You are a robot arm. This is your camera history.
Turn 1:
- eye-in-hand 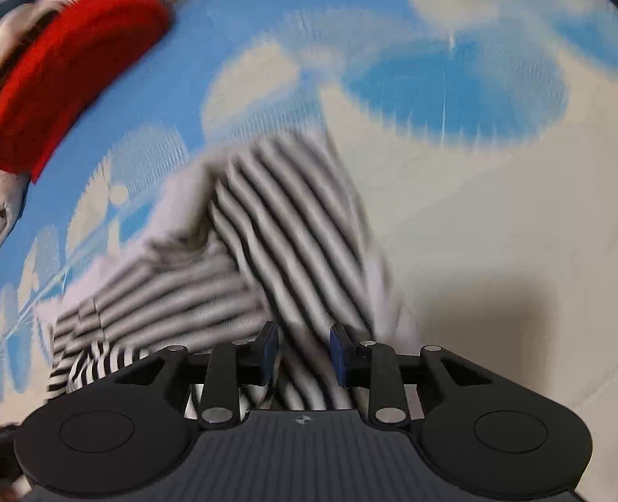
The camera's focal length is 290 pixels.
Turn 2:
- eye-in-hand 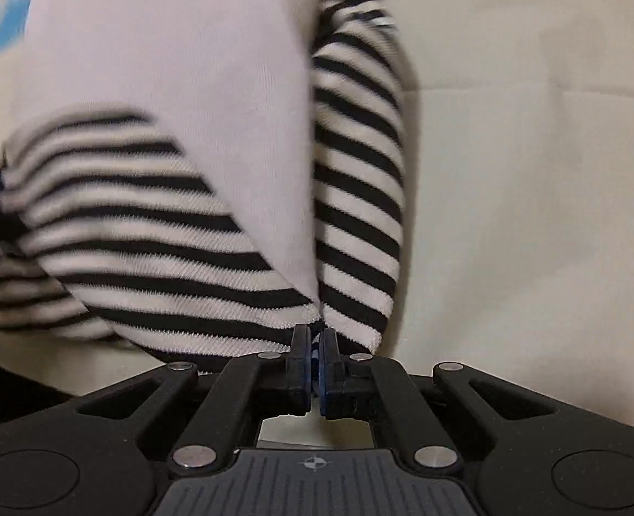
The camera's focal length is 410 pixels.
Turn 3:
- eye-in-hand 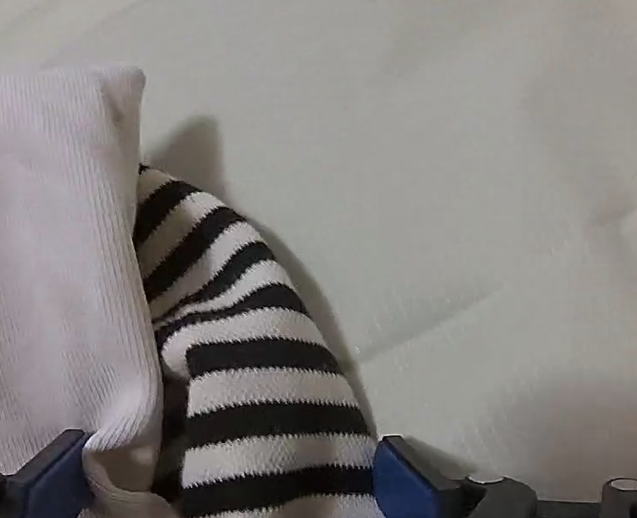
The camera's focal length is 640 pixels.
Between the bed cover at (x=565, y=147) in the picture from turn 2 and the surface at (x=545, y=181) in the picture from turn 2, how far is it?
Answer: 2.7cm
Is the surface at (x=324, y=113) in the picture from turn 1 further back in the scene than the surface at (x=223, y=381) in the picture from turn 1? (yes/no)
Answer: yes
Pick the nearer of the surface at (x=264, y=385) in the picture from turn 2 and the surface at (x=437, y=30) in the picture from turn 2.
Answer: the surface at (x=264, y=385) in the picture from turn 2
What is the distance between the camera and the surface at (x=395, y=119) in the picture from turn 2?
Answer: 19.5cm
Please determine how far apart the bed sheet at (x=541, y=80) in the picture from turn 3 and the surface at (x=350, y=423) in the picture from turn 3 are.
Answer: 13.0cm
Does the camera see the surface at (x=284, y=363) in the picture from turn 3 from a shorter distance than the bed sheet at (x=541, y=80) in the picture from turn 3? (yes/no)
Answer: yes
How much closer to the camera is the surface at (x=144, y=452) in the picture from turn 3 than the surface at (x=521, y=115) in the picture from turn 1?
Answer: 4.6cm
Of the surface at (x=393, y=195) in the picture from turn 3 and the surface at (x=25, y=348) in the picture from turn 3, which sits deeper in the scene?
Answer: the surface at (x=393, y=195) in the picture from turn 3
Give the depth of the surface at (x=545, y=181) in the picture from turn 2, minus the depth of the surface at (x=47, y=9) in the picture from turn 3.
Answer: -8.1cm
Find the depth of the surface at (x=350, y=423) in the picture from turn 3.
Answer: 15.0cm
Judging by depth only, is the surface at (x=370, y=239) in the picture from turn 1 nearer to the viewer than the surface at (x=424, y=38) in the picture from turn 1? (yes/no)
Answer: yes
